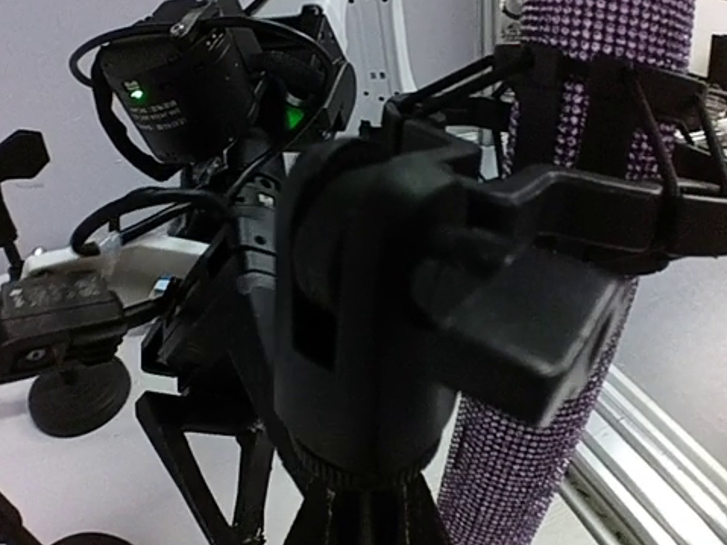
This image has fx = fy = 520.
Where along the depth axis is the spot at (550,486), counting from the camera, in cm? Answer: Around 13.0 cm.
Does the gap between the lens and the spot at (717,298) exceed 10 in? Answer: Yes.
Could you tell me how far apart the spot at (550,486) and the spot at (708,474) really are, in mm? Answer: Around 295 mm.
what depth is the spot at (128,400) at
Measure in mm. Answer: Around 445 mm.
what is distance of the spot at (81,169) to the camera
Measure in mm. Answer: Around 660 mm.
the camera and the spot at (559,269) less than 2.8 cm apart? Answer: No.
